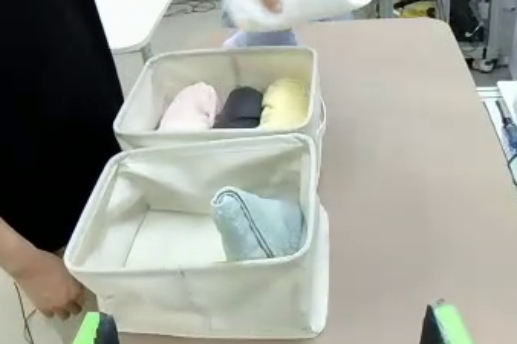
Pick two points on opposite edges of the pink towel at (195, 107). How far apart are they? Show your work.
Real span ≈ 7.8 cm
Endpoints: (169, 107), (217, 107)
Span in pixels = 217 - 169 = 48 px
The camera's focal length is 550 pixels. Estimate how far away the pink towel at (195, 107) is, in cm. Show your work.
Depth = focal length · real span / span in pixels = 550 · 7.8 / 48 = 89.4 cm
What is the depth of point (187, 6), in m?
3.754
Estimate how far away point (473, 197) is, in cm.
75.8
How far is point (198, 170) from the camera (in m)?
0.732
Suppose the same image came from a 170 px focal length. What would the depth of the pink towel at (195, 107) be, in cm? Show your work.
Depth = focal length · real span / span in pixels = 170 · 7.8 / 48 = 27.6 cm
